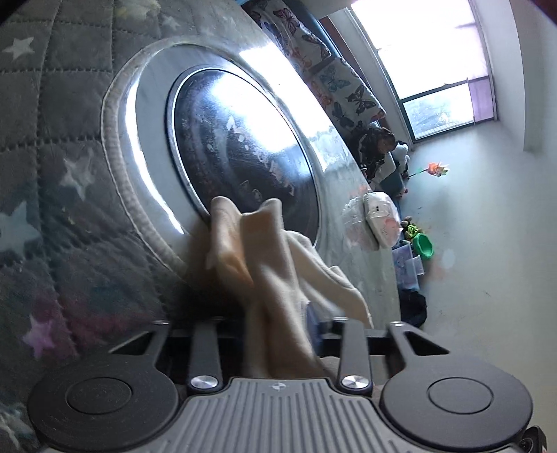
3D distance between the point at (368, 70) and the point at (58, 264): 9.4 ft.
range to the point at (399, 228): 1.9 ft.
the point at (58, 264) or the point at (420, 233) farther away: The point at (420, 233).
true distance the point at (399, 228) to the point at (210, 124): 1.7 ft.
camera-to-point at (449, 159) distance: 8.2 ft.
